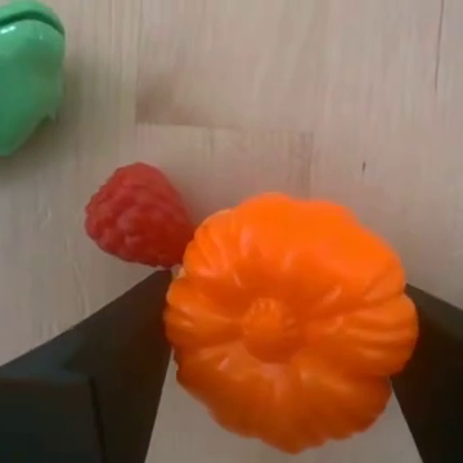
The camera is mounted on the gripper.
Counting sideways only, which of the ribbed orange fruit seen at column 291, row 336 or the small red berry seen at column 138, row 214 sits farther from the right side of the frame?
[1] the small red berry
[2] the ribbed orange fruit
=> [1]
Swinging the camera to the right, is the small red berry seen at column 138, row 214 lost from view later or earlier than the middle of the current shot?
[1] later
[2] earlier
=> [2]
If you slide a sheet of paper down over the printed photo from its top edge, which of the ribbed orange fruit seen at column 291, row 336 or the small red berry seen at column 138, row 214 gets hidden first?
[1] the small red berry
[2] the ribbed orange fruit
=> [1]
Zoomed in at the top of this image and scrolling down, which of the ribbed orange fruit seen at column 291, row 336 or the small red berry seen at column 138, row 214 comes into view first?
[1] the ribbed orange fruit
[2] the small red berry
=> [2]
